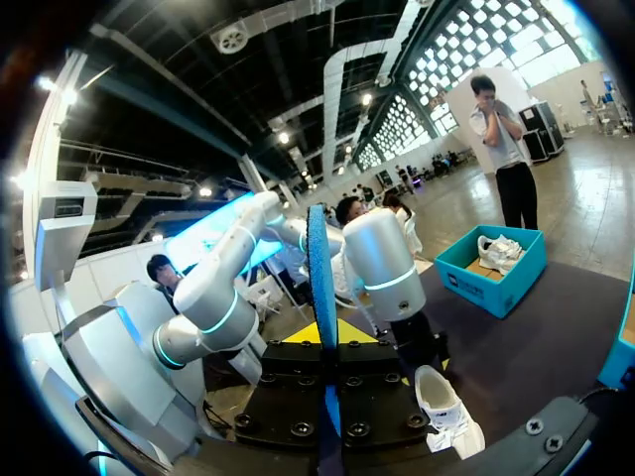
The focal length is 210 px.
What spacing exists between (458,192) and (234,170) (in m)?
6.733

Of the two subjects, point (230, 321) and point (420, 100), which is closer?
point (230, 321)

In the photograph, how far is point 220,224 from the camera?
1.754 metres

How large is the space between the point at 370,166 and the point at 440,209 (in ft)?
13.148

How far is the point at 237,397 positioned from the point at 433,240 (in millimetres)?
3707

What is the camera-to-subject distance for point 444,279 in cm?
76.1

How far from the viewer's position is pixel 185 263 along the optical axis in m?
1.621

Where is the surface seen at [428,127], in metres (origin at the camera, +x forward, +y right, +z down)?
(6.127, 3.494, -4.215)

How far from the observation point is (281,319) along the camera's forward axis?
3.708 metres

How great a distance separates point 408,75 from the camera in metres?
5.360

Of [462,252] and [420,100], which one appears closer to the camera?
[462,252]

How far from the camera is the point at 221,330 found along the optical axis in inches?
13.52

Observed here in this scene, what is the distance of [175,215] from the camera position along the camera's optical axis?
16.443ft

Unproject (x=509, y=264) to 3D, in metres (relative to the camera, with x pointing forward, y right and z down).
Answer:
(0.541, 0.634, 0.073)

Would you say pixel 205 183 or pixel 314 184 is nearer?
pixel 205 183

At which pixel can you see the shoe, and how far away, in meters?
(446, 403), 0.283 meters

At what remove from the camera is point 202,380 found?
43.0 centimetres

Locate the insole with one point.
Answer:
(319, 278)

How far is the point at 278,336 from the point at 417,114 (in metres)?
8.011
